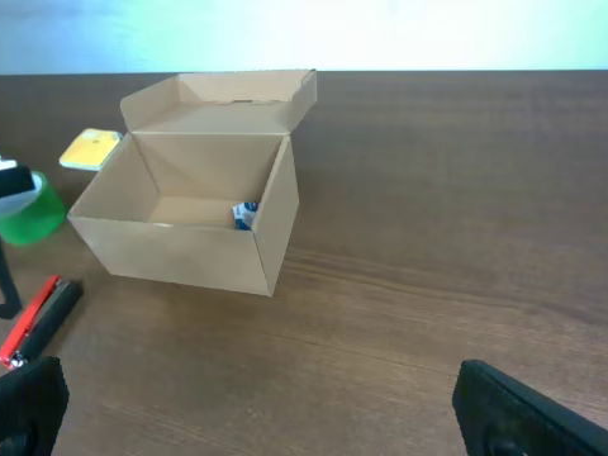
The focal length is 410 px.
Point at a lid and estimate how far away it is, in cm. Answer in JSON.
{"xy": [246, 101], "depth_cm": 54.9}
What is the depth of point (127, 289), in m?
0.45
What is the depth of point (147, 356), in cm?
39.3
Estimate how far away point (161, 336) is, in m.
0.41
